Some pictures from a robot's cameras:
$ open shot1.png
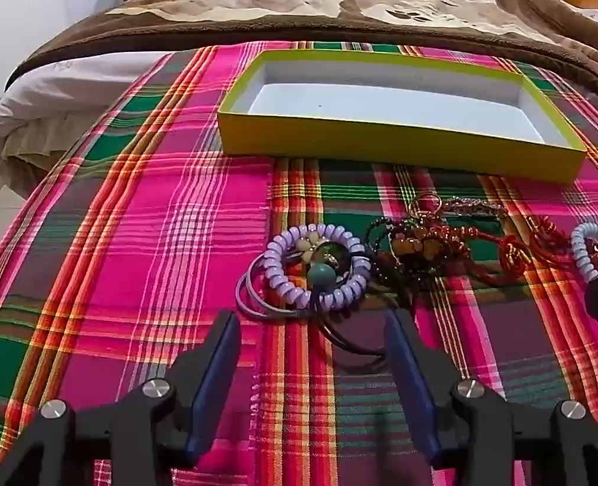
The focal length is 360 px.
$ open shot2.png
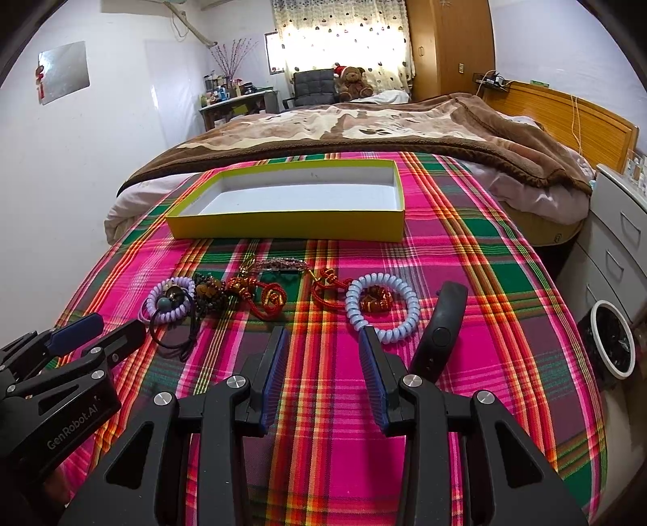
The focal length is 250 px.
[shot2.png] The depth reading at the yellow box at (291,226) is 0.230 m.
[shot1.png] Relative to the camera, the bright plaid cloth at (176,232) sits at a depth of 0.203 m.
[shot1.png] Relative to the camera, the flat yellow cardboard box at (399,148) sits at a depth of 0.229 m.
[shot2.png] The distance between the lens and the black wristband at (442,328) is 0.100 m.
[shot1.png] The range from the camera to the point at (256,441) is 0.126 m.
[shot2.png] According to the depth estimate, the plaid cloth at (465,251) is 0.207 m from the camera.
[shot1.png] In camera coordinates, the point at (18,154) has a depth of 0.576 m.
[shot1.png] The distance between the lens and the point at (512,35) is 0.688 m.
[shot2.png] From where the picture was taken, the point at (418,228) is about 0.239 m away.
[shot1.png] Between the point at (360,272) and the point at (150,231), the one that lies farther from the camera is the point at (150,231).
